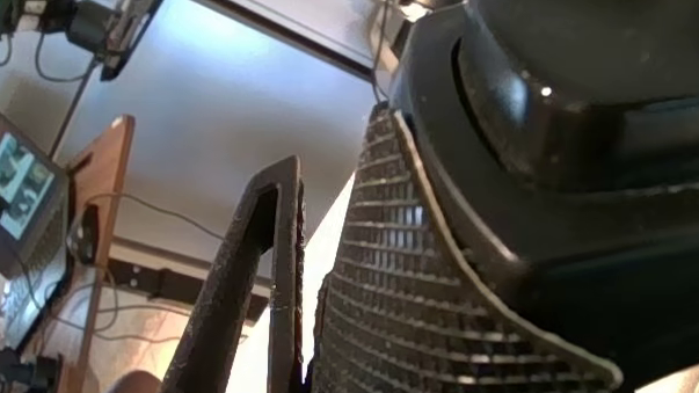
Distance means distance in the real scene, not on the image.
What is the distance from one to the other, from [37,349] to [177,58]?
68.1cm

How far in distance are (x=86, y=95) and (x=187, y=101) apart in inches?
8.45

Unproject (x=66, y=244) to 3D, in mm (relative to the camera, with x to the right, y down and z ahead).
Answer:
(-466, 79, 1217)

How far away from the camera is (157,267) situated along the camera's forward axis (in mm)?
1461

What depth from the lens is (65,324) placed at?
117.5 centimetres

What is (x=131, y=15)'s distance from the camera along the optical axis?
4.027 ft

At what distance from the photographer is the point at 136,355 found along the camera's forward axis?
64.55 inches

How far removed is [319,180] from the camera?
189.4 cm

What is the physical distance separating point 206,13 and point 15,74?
405 millimetres

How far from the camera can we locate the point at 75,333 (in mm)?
1141

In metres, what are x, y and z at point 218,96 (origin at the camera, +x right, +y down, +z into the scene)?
(-0.293, -0.219, 1.677)

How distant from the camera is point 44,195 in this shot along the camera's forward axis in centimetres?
134.4

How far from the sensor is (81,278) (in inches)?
45.78

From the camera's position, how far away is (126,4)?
122.7cm

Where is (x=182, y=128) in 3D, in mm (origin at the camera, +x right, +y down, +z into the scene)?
(-374, -151, 1676)
